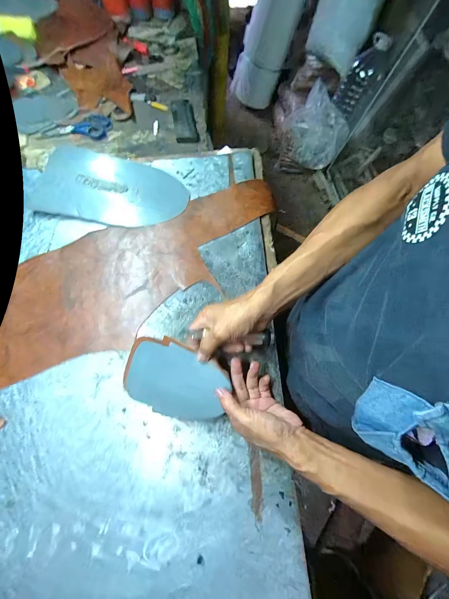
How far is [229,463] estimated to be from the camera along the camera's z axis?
395 mm

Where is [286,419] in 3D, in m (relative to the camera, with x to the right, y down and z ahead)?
(0.083, 0.161, 0.363)

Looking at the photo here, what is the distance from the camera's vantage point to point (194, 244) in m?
0.525

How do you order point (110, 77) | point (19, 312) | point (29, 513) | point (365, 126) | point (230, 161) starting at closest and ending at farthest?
point (29, 513)
point (19, 312)
point (230, 161)
point (110, 77)
point (365, 126)

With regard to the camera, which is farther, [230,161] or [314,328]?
[230,161]

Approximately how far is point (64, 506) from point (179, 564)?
174 millimetres

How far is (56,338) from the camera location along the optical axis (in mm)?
454

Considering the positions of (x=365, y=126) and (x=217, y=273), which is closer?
(x=217, y=273)

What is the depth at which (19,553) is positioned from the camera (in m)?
0.354

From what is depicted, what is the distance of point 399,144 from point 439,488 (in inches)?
78.60

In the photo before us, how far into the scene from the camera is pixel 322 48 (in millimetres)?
1608

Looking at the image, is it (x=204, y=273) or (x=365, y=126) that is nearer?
(x=204, y=273)

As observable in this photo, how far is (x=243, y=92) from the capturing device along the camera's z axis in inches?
77.18

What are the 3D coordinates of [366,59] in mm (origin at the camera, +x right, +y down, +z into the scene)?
(706, -1196, 1351)

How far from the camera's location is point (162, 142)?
65.9 centimetres

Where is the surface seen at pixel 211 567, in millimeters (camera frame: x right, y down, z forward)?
(-17, 345, 349)

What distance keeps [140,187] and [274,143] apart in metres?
1.484

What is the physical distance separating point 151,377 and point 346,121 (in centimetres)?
178.7

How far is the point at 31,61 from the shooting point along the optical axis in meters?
0.756

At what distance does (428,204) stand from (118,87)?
2.765 feet

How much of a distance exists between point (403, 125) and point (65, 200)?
186.5 centimetres

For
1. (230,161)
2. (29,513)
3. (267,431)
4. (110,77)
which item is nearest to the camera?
(267,431)

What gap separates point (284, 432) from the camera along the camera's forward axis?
1.103 feet
